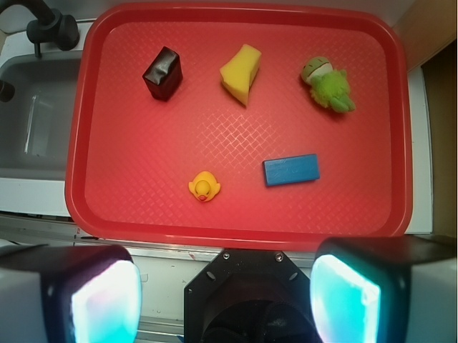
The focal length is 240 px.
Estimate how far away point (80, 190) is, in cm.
28.6
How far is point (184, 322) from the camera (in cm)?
26.0
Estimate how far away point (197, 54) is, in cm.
30.2
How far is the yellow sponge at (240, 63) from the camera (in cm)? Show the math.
True span ≈ 6.2 cm
Edges: (231, 94), (247, 44)
Span in pixels = √((247 − 231)² + (94 − 44)²) = 52 px
Depth = focal length × true span / span in pixels = 240 × 6.2 / 52 = 28.6 cm
